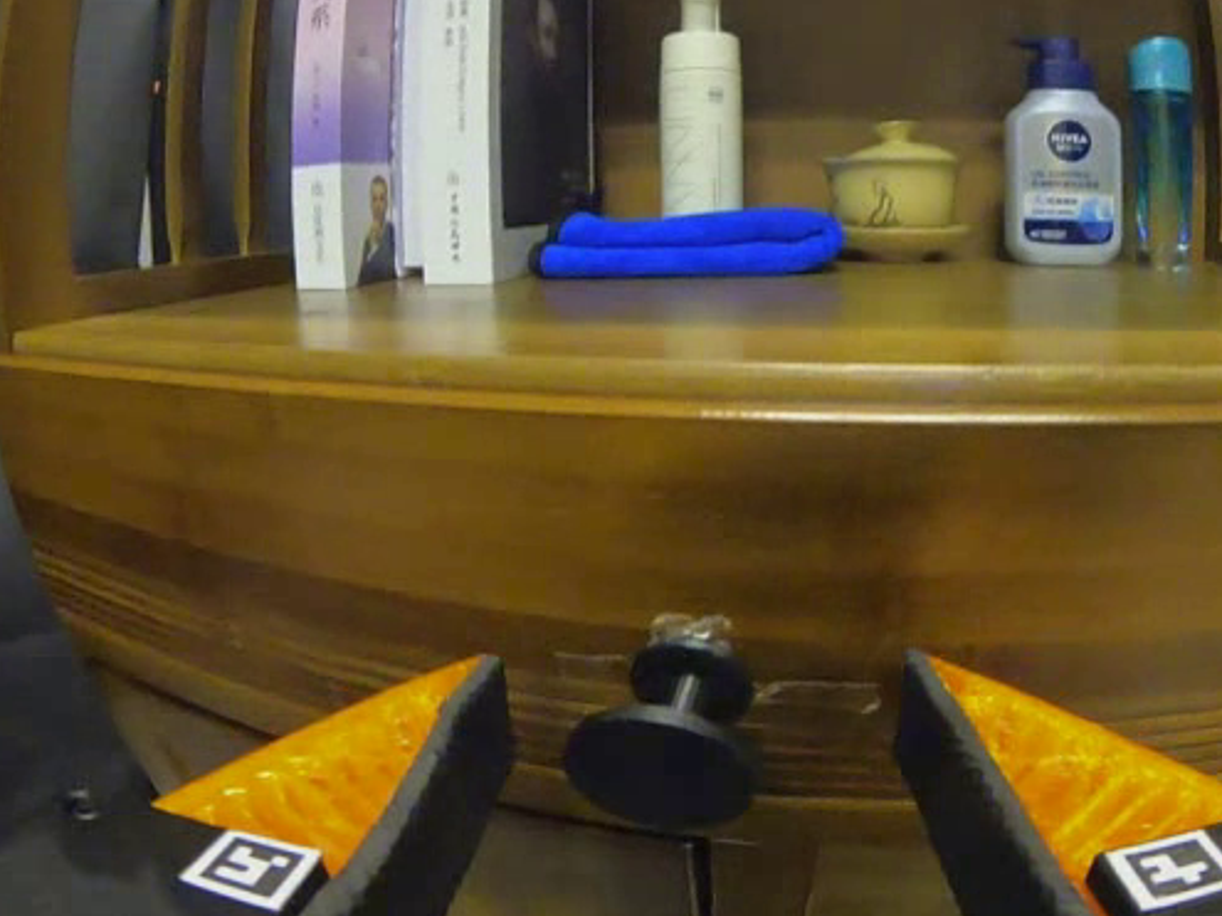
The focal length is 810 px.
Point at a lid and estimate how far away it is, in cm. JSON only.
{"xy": [1060, 70], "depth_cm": 37.1}
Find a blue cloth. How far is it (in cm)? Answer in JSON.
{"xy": [741, 243], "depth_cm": 35.8}
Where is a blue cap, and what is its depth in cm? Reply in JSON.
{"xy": [1159, 58], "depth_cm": 35.4}
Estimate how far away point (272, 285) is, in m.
0.36
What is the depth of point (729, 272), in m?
0.35
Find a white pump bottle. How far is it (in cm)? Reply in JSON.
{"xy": [697, 53], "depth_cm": 39.1}
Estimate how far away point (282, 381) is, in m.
0.19
